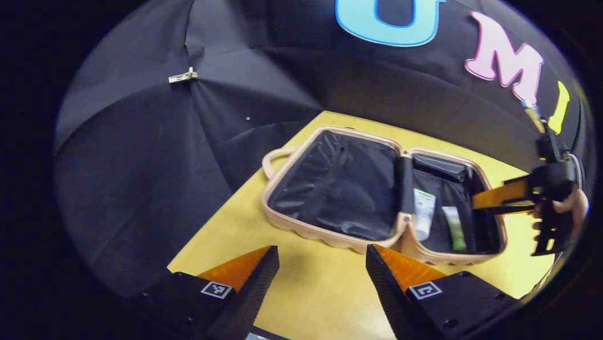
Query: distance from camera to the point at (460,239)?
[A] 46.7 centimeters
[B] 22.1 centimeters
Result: B
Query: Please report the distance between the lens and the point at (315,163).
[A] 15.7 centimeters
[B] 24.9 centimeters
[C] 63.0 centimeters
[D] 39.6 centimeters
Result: D
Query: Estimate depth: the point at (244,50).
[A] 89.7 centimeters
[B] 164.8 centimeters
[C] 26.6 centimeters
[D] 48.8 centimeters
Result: D
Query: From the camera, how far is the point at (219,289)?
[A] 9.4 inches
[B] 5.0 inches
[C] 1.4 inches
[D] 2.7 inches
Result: D
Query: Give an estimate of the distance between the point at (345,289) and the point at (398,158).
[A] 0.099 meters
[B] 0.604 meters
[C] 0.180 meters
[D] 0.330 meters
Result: D
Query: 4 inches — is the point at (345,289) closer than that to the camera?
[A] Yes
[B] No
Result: B
